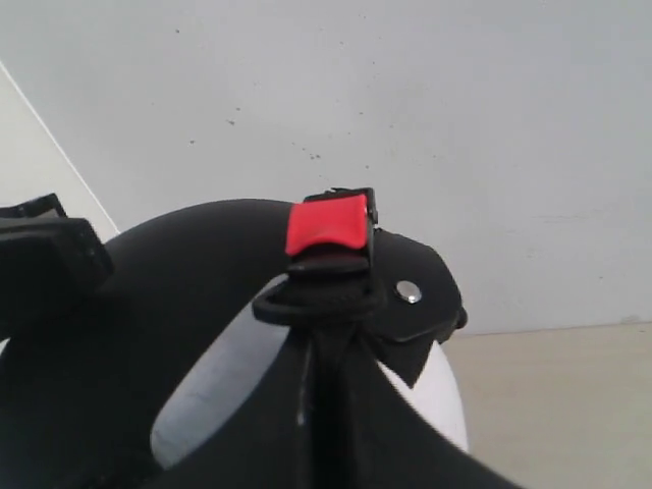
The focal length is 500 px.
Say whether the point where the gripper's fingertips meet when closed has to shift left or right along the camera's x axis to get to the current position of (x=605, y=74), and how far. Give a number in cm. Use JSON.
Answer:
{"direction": "right", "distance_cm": 24.9}

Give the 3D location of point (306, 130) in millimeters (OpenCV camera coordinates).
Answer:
(-22, -115, 617)

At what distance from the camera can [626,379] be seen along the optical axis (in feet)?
1.72

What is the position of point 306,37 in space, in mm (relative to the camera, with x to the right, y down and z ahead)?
(-19, -204, 548)

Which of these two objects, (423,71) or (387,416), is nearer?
(387,416)

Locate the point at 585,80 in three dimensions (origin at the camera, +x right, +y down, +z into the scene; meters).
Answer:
(0.235, -0.129, 0.457)

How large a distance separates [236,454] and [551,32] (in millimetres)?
478

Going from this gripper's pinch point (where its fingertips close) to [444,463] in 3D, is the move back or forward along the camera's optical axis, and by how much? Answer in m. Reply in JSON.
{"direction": "back", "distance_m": 0.055}

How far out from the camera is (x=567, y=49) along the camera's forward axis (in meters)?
0.45

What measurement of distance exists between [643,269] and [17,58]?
885 millimetres

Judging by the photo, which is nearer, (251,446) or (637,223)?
(251,446)

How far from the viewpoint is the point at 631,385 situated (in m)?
0.51

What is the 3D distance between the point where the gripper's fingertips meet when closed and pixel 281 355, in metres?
0.03

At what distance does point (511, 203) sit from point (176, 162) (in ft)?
1.53

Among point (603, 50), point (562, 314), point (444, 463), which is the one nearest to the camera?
point (444, 463)

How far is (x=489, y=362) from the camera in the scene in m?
0.65

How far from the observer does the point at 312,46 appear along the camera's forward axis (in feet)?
1.81

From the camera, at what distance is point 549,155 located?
509 mm

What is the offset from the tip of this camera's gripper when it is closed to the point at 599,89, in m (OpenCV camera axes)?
(0.248, -0.154, 0.336)

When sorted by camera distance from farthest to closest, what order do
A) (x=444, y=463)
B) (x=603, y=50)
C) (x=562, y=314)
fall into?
(x=562, y=314), (x=603, y=50), (x=444, y=463)

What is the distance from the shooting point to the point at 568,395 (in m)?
0.54

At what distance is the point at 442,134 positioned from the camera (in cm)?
54.5

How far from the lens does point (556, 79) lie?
46.7cm

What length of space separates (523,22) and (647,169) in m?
0.18

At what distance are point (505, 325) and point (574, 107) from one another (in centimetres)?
30.4

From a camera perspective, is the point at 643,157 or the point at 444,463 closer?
the point at 444,463

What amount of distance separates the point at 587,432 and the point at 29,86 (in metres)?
0.88
